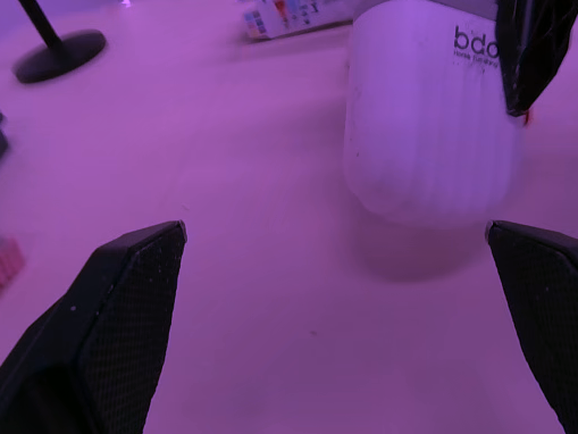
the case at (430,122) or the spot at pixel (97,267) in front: The spot at pixel (97,267).
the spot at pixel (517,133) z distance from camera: 17cm.
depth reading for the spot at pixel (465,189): 17cm.
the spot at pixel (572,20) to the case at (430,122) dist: 6cm.
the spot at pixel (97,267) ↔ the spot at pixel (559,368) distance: 8cm.
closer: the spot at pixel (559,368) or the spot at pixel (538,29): The spot at pixel (559,368).
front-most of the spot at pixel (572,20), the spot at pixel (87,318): The spot at pixel (87,318).
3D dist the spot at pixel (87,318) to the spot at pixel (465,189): 14cm.
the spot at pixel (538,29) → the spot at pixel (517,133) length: 4cm.
